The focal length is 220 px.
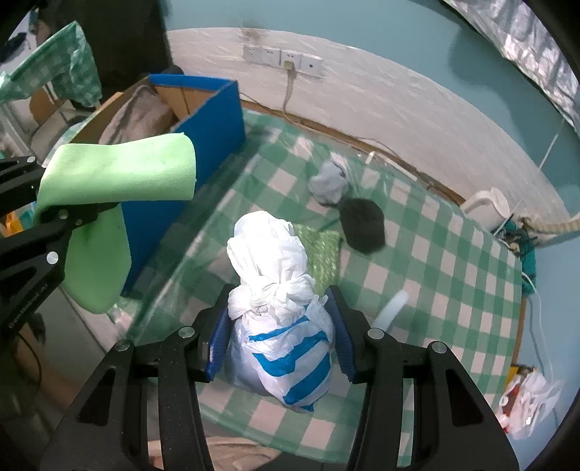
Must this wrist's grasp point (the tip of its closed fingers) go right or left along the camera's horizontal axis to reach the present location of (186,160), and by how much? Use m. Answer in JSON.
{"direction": "left", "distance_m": 0.056}

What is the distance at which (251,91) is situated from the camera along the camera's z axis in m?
0.85

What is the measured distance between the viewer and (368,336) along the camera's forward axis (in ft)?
0.23

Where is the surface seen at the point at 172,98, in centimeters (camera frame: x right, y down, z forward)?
(-19.9, -24.9, 31.9)

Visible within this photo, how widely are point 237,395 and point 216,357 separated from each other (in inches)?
6.93

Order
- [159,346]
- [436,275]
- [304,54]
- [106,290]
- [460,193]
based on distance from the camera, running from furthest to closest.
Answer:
[460,193]
[304,54]
[436,275]
[106,290]
[159,346]

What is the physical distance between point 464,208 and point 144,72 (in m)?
1.50

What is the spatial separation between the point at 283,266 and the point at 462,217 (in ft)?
1.19

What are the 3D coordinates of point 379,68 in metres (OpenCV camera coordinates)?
(0.318, -0.533, 0.519)

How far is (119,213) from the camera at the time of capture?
13.1 centimetres

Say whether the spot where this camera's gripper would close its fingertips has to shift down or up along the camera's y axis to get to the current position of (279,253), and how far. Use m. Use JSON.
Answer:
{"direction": "up", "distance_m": 0.029}

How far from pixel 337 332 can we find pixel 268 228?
0.180 feet

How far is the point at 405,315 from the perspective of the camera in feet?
0.81

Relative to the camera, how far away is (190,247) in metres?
0.25

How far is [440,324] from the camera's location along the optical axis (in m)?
0.24

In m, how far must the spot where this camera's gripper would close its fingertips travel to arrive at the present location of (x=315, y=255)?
0.14

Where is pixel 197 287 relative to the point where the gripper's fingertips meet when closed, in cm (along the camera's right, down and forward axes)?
(-9.5, 2.2, 10.6)

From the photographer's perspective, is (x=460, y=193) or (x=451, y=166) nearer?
(x=451, y=166)

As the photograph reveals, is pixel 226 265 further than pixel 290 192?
No

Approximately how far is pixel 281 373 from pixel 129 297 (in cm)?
24.4

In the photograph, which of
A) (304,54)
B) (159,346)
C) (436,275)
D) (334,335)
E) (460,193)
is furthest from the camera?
(460,193)

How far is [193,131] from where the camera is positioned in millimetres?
223

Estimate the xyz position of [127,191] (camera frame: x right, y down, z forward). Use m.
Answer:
(-0.082, -0.023, 0.099)

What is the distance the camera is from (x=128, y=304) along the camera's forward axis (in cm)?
22.1

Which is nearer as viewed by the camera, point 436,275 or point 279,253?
point 279,253

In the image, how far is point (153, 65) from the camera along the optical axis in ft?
2.44

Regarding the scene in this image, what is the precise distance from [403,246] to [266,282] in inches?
10.50
